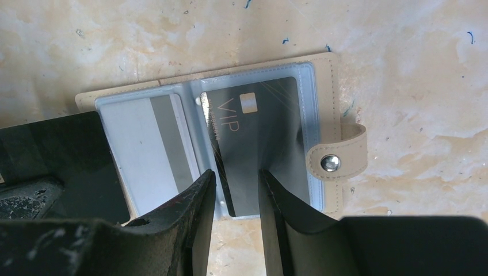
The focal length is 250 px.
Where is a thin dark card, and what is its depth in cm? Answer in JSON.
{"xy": [251, 111], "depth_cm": 15.0}
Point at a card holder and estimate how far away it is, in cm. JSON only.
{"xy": [250, 83], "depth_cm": 14.4}
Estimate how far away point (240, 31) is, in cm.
13.6
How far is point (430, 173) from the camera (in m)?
0.149
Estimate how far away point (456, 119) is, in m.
0.137
